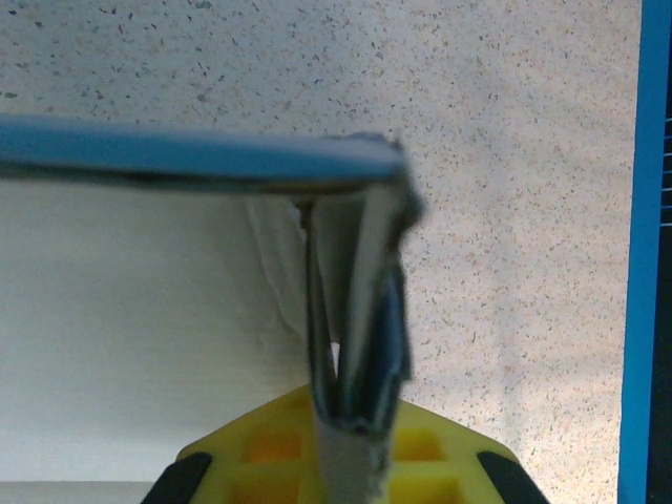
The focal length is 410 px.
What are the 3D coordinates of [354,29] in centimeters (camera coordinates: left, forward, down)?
(-1.0, 23.4, -13.0)

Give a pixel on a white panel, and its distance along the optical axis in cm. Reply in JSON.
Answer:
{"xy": [137, 336], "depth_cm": 18.2}

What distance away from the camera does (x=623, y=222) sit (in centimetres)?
38.0

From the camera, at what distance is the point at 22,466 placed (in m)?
0.165

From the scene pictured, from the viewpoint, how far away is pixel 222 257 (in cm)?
19.5

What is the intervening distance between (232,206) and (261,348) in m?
0.071

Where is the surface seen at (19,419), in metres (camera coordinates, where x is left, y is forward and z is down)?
(0.129, 0.165, 0.066)

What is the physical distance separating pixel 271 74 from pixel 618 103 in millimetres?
334

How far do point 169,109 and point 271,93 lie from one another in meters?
0.052

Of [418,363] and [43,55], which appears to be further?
[418,363]

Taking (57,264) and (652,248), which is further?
(652,248)

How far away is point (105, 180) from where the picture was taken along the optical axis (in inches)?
6.96

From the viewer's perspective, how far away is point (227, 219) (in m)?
0.195

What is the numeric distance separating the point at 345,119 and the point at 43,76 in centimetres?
14.1

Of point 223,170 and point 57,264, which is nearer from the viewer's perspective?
point 57,264

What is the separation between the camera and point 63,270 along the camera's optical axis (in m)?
0.170

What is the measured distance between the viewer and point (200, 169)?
0.191m

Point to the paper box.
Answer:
(362, 315)

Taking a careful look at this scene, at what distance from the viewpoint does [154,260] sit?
184mm
